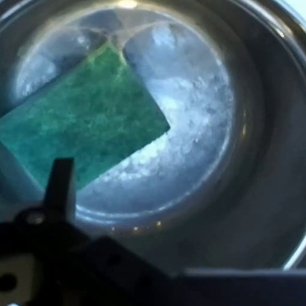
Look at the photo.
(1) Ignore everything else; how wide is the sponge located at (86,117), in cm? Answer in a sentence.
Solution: In reality, the sponge located at (86,117) is 8.3 cm wide.
